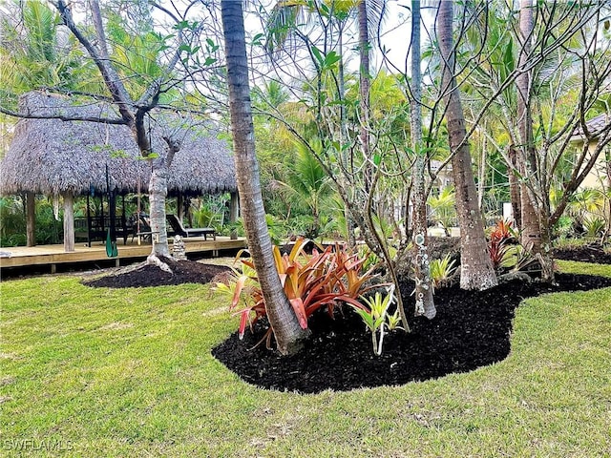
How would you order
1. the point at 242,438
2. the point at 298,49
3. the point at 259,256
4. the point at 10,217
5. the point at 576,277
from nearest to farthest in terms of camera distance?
the point at 242,438
the point at 259,256
the point at 298,49
the point at 576,277
the point at 10,217

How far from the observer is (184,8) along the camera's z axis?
3396mm

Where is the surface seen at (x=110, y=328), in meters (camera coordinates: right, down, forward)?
(-2.13, 1.09, 4.44)

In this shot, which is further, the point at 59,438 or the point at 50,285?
the point at 50,285

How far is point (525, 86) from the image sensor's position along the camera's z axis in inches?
203

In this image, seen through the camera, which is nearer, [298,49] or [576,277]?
[298,49]

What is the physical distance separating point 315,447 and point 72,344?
294 cm

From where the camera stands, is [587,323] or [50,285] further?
[50,285]

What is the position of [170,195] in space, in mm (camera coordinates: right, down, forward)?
(-4177, -1048, 12594)

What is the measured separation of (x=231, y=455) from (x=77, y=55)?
16.5 feet

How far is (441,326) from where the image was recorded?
11.4ft

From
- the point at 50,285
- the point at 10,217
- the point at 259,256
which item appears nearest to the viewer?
the point at 259,256

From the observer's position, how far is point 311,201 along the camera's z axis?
1162 centimetres

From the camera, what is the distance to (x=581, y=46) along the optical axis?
20.2ft

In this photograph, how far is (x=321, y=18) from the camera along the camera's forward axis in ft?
9.45

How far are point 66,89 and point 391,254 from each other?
4798 mm

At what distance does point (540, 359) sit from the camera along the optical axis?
117 inches

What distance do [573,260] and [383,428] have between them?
6760mm

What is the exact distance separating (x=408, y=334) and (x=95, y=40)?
5736 mm

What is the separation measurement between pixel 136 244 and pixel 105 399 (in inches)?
332

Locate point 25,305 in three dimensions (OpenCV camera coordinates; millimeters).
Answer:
(-3775, 1035, 5488)

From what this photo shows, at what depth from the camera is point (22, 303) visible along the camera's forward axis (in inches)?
219

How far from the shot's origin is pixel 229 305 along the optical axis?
5.15 meters
